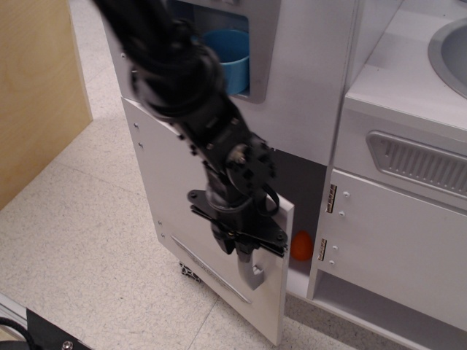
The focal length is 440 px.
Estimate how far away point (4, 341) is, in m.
0.26
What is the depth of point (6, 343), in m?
0.26
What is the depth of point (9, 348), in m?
0.26
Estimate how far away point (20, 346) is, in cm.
25.6
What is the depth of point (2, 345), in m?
0.26
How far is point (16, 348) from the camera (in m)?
0.26
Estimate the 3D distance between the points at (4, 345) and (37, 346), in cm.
1.9
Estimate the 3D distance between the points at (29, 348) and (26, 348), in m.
0.002
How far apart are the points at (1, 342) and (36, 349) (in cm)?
2.2
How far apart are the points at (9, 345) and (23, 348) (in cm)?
0.9
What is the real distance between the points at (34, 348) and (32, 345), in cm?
0.3
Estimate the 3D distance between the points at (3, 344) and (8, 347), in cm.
0.4
